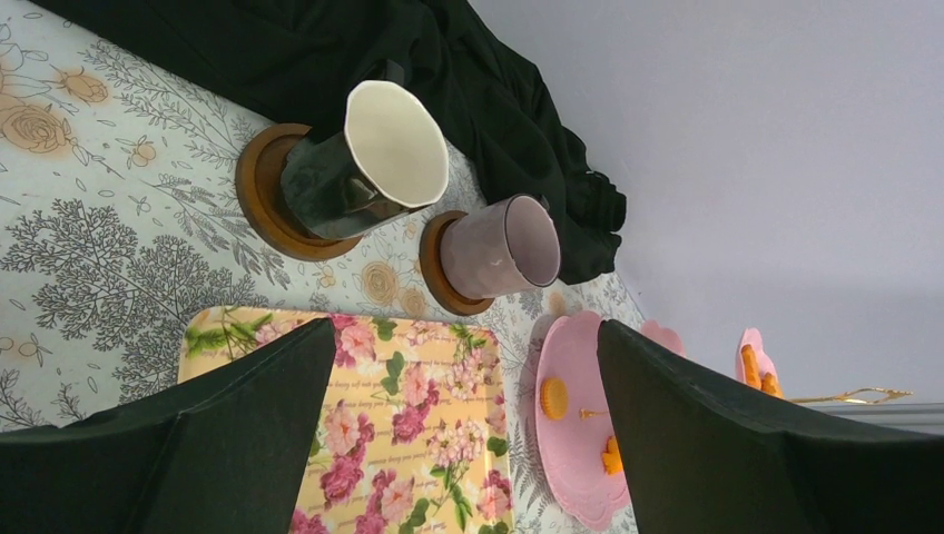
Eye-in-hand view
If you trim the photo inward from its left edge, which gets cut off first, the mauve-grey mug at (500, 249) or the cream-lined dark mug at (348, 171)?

the cream-lined dark mug

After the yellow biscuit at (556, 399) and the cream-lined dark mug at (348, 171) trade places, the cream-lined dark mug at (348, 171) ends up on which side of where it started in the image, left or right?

right

